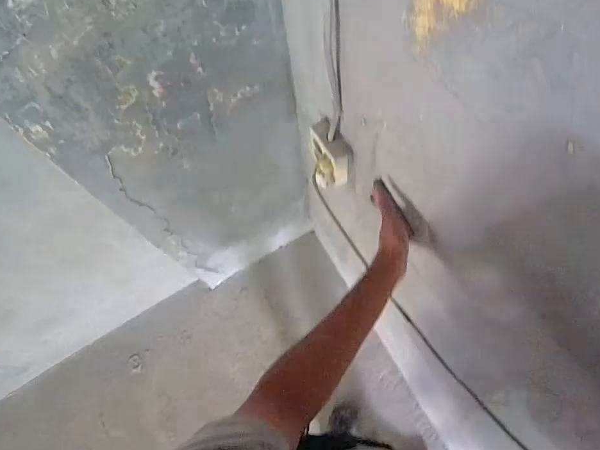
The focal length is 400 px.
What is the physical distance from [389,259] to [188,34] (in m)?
0.47

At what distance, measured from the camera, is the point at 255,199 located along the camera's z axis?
1.14m

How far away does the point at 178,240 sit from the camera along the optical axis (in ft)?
3.70

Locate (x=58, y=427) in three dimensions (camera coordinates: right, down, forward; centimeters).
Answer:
(-105.8, 83.9, 129.4)

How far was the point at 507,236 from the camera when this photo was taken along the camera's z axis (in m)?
0.37

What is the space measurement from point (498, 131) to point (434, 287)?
393 millimetres

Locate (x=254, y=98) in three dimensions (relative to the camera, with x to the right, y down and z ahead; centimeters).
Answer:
(-9.6, -26.3, 78.3)

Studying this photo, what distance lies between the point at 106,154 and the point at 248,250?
797 mm

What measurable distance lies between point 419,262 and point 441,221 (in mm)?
172

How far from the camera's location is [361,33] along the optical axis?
444mm

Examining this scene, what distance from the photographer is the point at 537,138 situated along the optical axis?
265 millimetres

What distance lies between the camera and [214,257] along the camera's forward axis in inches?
52.44

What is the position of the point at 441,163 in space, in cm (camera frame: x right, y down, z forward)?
(16.1, -7.3, 42.8)

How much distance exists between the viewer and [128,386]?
54.14 inches

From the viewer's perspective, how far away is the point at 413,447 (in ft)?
4.31

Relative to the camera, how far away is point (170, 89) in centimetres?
65.2
